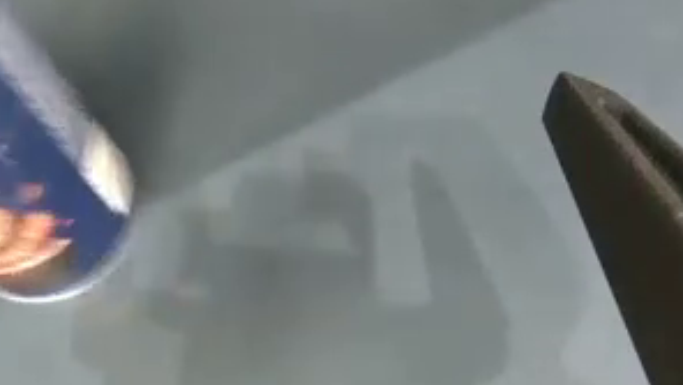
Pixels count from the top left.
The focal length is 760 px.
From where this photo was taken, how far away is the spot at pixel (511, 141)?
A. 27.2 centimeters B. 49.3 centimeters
A.
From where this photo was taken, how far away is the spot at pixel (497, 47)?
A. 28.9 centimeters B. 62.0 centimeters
A.
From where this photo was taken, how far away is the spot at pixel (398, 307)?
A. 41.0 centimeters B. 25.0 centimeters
B.
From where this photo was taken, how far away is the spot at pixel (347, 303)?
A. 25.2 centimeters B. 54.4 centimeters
A.
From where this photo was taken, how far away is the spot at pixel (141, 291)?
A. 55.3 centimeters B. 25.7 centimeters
B.
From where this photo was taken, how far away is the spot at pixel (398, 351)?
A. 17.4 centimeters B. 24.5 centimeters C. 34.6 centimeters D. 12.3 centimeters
B.
